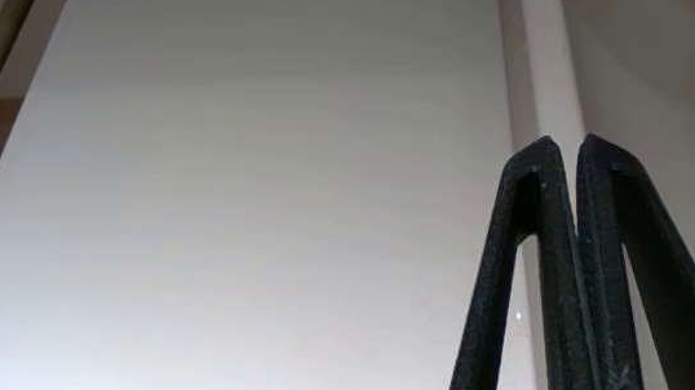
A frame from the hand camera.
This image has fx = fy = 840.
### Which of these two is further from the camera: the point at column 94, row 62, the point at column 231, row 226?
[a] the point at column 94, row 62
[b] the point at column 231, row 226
a

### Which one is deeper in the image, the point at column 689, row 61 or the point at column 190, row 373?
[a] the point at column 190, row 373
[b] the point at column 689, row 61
b

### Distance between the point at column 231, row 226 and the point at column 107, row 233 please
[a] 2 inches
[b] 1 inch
a

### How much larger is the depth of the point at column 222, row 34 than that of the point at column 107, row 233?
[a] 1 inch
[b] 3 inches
b

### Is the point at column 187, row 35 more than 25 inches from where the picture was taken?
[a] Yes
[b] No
b

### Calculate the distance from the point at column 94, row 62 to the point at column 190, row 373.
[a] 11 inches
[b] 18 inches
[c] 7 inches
c

